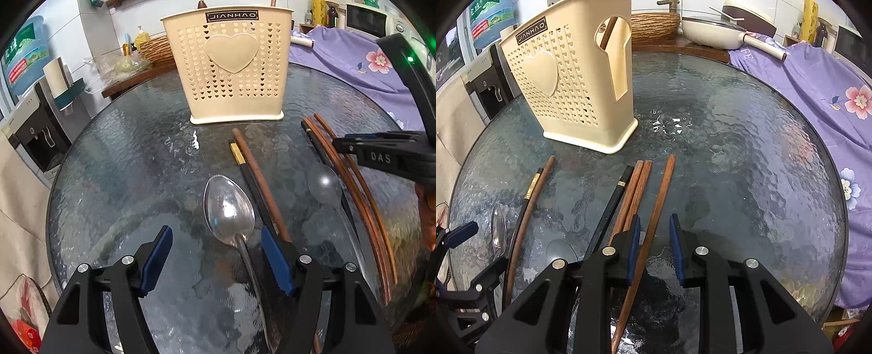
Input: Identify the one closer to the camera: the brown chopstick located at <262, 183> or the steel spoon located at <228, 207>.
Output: The steel spoon
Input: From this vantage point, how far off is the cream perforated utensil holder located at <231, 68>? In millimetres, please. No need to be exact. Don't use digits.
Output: One hundred fifty-six millimetres
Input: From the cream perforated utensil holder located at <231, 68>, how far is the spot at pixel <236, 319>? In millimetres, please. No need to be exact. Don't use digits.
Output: Two hundred thirty-five millimetres
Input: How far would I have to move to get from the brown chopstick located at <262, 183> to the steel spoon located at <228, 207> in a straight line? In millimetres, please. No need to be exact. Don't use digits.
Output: Forty-seven millimetres
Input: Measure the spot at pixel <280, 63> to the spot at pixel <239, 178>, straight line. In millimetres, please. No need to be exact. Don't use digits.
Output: One hundred forty-two millimetres
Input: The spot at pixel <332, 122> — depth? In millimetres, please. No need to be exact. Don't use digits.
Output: Two hundred five millimetres
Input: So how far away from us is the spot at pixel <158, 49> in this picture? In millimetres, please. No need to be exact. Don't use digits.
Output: Five hundred eighteen millimetres
